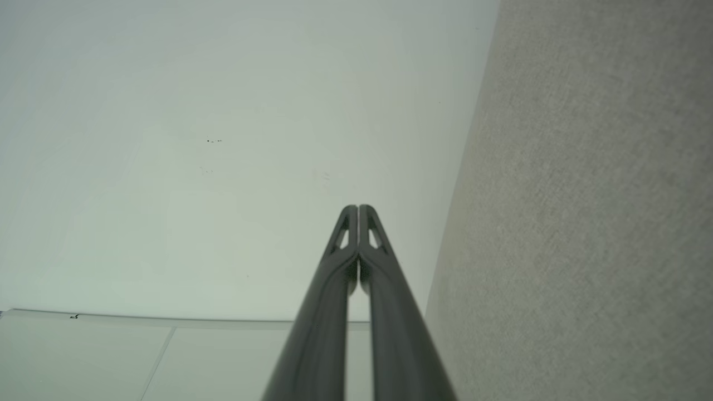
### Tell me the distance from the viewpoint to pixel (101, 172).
68.8 centimetres

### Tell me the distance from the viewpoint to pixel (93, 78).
54.5 centimetres

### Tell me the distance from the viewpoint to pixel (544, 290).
20.7 centimetres

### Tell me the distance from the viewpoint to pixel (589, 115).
16.5 centimetres

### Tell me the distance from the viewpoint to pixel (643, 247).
13.2 centimetres

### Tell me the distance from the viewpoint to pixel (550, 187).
20.2 centimetres

